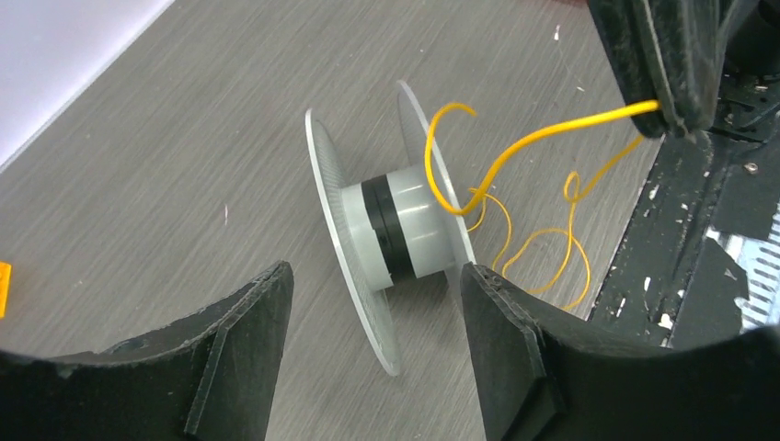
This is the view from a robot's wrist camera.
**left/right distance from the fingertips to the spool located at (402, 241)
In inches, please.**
0.5in to the right.

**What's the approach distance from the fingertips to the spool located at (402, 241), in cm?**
7.6cm.

